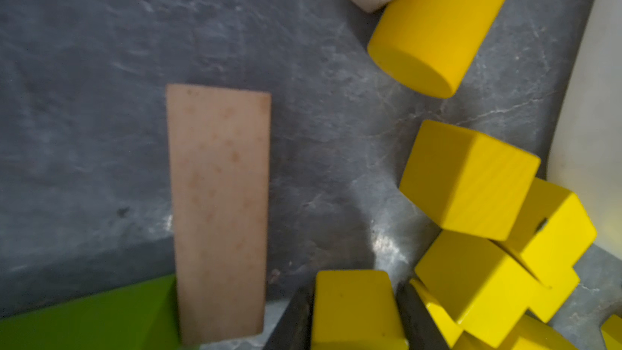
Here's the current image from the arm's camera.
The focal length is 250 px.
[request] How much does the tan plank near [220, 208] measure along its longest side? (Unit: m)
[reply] approx. 0.074 m
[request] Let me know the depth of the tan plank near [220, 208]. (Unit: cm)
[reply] approx. 7.2 cm
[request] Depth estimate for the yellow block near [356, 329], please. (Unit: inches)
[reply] approx. 2.9 in
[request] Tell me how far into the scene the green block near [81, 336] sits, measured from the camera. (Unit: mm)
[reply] approx. 66 mm
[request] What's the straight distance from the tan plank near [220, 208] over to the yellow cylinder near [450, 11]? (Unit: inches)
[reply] approx. 3.1 in
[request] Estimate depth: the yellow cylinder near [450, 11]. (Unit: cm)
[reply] approx. 6.5 cm
